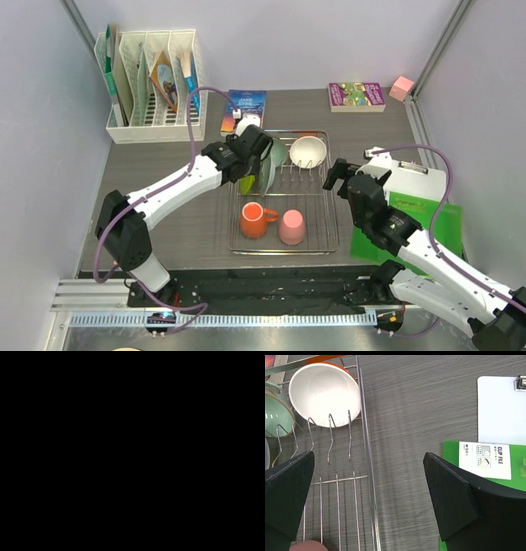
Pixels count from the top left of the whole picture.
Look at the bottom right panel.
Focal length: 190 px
Aligning the TCP with the clipboard @ x=502, y=411 requires a shift to the right.
Depth-wise, along the approach, the clipboard @ x=502, y=411 lies in front of the fingers by 6.1 inches.
